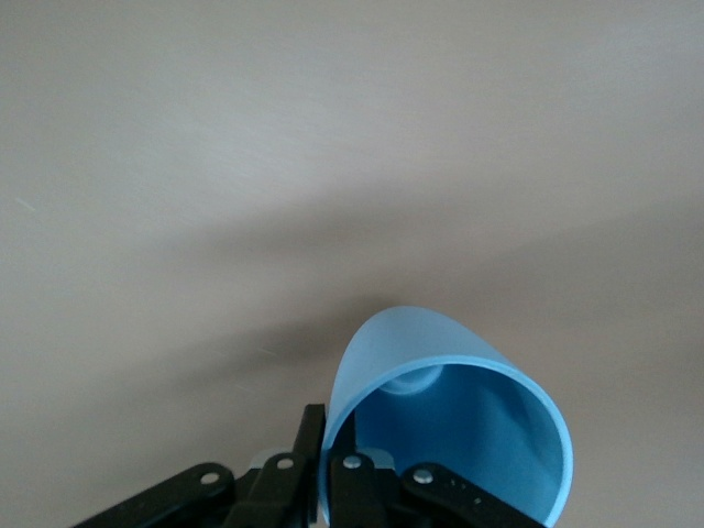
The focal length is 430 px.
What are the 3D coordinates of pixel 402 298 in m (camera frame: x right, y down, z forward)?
(0.032, 0.021, 0.298)

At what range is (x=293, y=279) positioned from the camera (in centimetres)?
28.6

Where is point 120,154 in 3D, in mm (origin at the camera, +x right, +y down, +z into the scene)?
(-143, -69, 257)

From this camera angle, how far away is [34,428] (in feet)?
0.938

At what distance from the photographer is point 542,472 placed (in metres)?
0.153

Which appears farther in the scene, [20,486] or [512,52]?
[20,486]

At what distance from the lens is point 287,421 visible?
30.7cm

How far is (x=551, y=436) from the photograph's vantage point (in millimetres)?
150

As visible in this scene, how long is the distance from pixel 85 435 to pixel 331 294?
0.196m

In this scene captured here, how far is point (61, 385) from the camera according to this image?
0.926 ft

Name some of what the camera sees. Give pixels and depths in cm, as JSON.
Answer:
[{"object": "cup", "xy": [440, 429], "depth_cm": 21.0}]

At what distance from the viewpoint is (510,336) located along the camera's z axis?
0.314 metres

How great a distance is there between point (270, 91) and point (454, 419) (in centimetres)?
21.5

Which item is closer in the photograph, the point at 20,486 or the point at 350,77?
the point at 350,77

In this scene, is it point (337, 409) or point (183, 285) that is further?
point (183, 285)

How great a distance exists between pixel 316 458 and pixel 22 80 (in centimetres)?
27.0

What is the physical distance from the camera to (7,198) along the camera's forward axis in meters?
0.255

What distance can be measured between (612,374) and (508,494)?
222 mm
